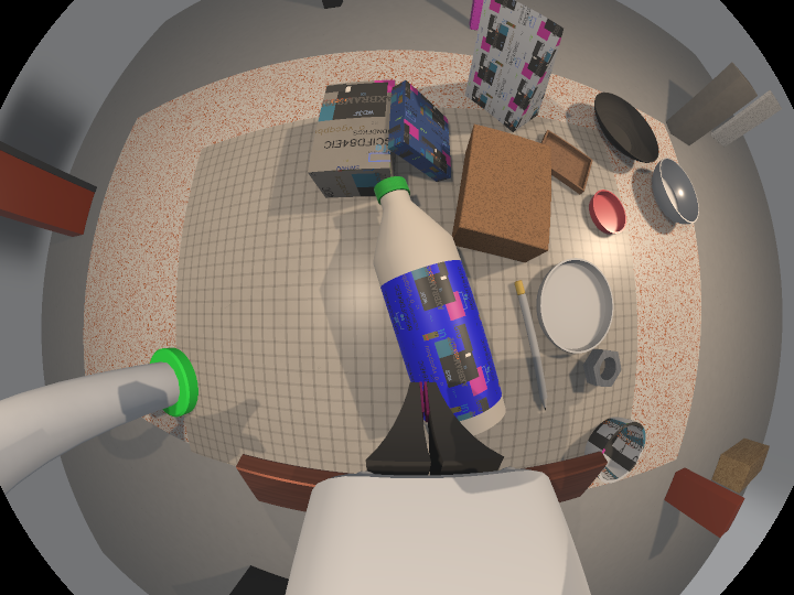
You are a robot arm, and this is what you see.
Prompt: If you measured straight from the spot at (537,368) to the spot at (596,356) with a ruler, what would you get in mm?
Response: 71

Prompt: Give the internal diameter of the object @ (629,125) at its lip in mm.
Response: 119

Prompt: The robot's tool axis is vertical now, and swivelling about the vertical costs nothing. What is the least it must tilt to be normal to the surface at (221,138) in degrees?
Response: 1

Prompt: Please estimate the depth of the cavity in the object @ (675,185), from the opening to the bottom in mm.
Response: 33

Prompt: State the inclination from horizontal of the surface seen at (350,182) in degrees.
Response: 90

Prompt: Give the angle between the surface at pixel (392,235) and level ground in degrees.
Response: 38

